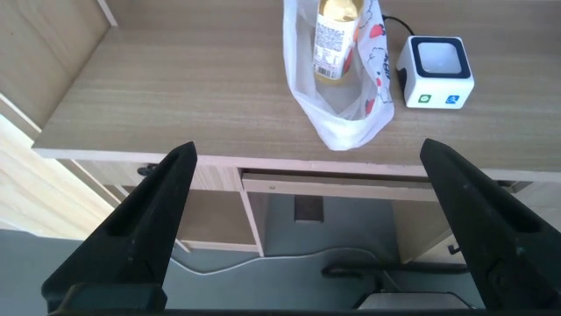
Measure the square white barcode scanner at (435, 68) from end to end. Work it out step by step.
Actual size: about 12.6 cm
Edges: (435, 37), (435, 108)
Apparent size = 108 - 37 = 71 px
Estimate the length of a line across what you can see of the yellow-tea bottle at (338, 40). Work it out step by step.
Actual size: about 6.6 cm
Edges: (315, 38), (355, 43)
Apparent size = sqrt((355 - 315)^2 + (43 - 38)^2) = 40 px
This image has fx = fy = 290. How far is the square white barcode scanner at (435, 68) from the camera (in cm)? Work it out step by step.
Depth = focal length * actual size / apparent size = 290 * 12.6 / 71 = 51.5 cm
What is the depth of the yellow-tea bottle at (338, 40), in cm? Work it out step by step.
Depth = focal length * actual size / apparent size = 290 * 6.6 / 40 = 47.9 cm
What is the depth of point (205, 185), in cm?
57.5
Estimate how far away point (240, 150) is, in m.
0.461
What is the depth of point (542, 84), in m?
0.547
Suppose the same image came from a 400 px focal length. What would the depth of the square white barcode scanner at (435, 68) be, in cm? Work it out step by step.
Depth = focal length * actual size / apparent size = 400 * 12.6 / 71 = 71.0 cm
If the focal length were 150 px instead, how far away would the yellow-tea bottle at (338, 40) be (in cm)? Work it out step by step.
Depth = focal length * actual size / apparent size = 150 * 6.6 / 40 = 24.8 cm
